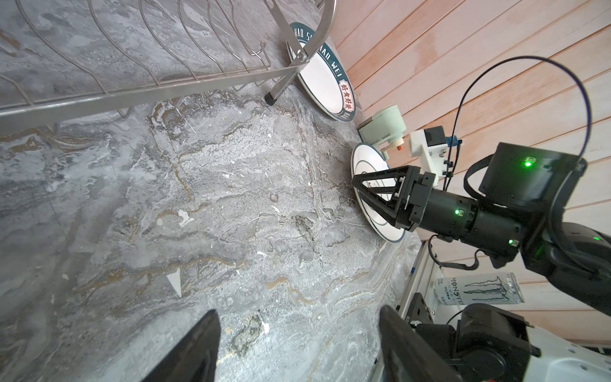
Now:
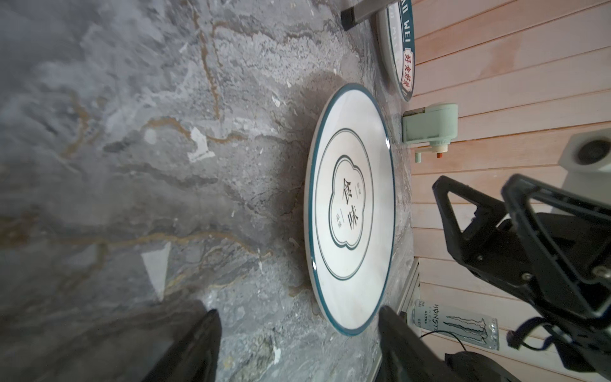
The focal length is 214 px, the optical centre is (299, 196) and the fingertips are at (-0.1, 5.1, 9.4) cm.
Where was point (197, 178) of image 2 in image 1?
[186, 233]
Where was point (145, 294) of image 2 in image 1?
[172, 294]
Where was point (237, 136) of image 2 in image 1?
[204, 205]
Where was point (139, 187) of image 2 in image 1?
[159, 245]
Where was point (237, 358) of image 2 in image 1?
[234, 328]
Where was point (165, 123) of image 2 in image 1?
[165, 213]
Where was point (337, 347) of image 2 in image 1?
[328, 324]
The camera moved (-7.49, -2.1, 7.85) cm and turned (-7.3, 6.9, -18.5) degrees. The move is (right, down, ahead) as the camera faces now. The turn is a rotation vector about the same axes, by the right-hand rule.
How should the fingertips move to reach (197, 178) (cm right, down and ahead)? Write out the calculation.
In image 1: (186, 233)
Lens distortion: small
Corrected for the turn = (186, 233) rotated by (7.3, -6.9, 18.5) degrees = (149, 163)
Disparity in x = 149 - 197 = -48 px
Pixels from centre = 149 - 299 = -150 px
Depth = (focal length * move right - pixels from centre * move ahead) / disparity = (214 * (-7.49) - (-150) * 7.85) / (-48) = (-1602.86 - (-1177.5)) / (-48) = -425.36 / (-48) = 8.9 cm
Right of the camera = (x - centre x) * depth / focal length = (197 - 299) * 8.9 / 214 = -4.2 cm
Down from the camera = (y - centre y) * depth / focal length = (178 - 196) * 8.9 / 214 = -0.7 cm
Offset = (right, down, depth) - fingertips = (-4.2, -0.7, 8.9) - (-0.1, 5.1, 9.4) = (-4.1, -5.8, -0.5) cm
Would closing now pinch that exact spot? no
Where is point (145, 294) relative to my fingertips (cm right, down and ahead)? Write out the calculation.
In image 1: (172, 294)
Lens distortion: small
Corrected for the turn = (172, 294) rotated by (7.3, -6.9, 18.5) degrees = (118, 219)
Disparity in y = 219 - 294 = -75 px
Pixels from centre = 219 - 196 = 23 px
Depth = (focal length * move down - pixels from centre * move ahead) / disparity = (214 * (-2.1) - 23 * 7.85) / (-75) = (-449.4 - 180.55) / (-75) = -629.95 / (-75) = 8.4 cm
Right of the camera ≈ -6.1 cm
Down from the camera ≈ 3.6 cm
Offset = (right, down, depth) - fingertips = (-6.1, 3.6, 8.4) - (-0.1, 5.1, 9.4) = (-6.0, -1.5, -1.0) cm
Would closing now pinch that exact spot? no
